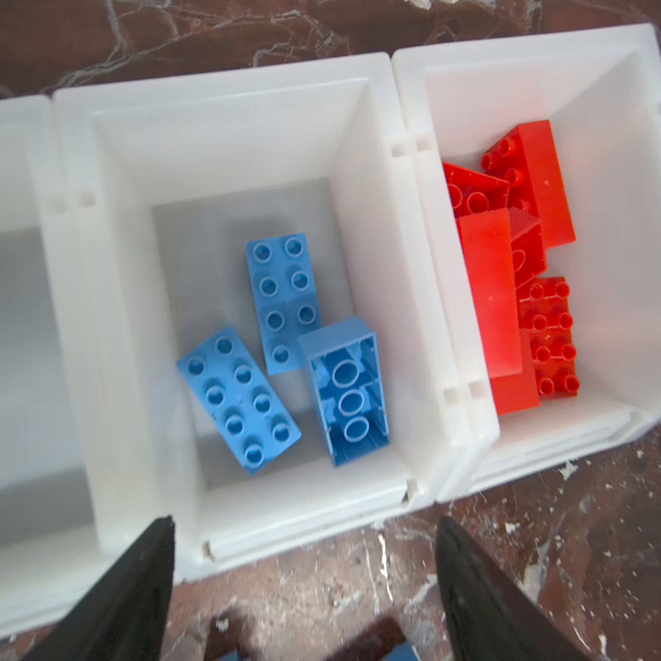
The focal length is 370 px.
Is the red lego near 521,159 on the right-hand or left-hand side of the studs-up blue lego near 220,368 in this picture? Answer: right
Based on this camera view, which vertical direction (down or up) decreases the gripper's distance from the red lego near 521,159? Answer: up
